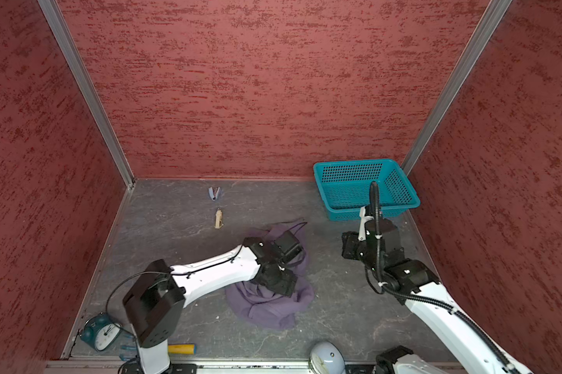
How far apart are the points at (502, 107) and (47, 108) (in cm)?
124.1
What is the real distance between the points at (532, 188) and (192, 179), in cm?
109.6
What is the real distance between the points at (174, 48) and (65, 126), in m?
0.404
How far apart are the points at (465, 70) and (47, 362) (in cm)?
151.4
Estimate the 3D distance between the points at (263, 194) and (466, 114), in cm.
74.4
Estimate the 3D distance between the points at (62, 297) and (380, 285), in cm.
87.9
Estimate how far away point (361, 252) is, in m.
0.674
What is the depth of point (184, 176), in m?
1.256
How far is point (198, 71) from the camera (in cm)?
89.5
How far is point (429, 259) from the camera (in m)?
1.062
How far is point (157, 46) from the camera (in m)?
0.840
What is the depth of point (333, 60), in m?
0.869
